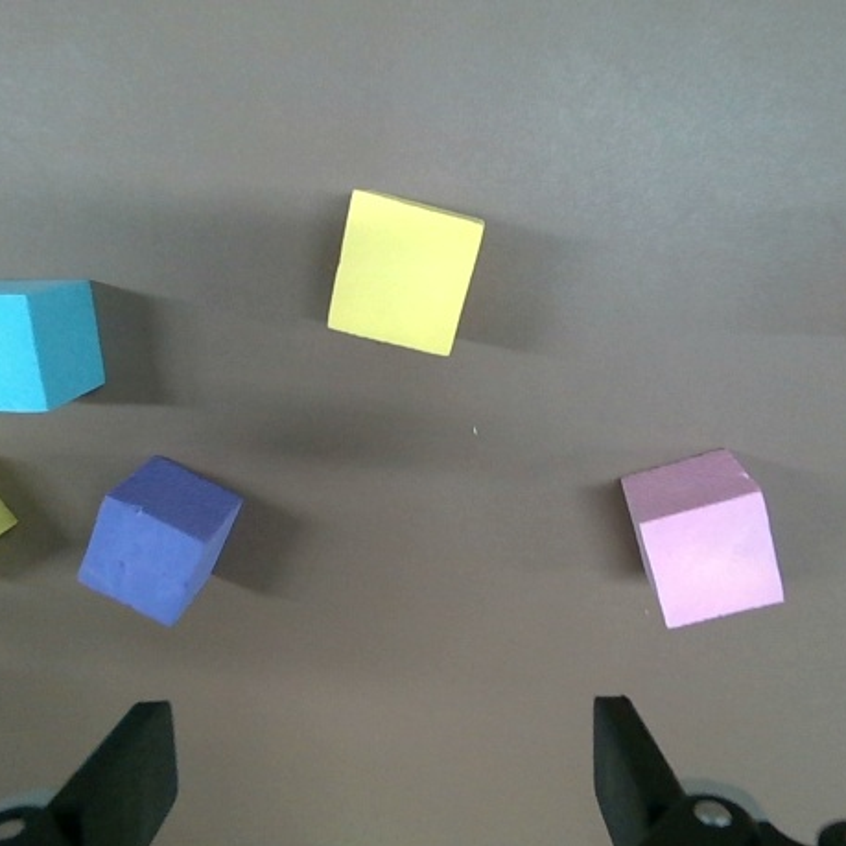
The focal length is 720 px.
**Question:** Were the purple block at [697, 507] exchanged with an item placed at the very middle of the picture, in which direction, left or right, would the purple block at [697, 507] be carried?
**Answer:** left

**Question:** If the robot finishes with the yellow block at [406, 258] and moves on to the light blue cube at [10, 345], is its sideways motion in the image to the right or left?
**Answer:** left

**Question:** With x increasing rightward in the image, would sorting the list [the yellow block at [406, 258], the purple block at [697, 507]] by descending x leave it unchanged?
**Answer:** no

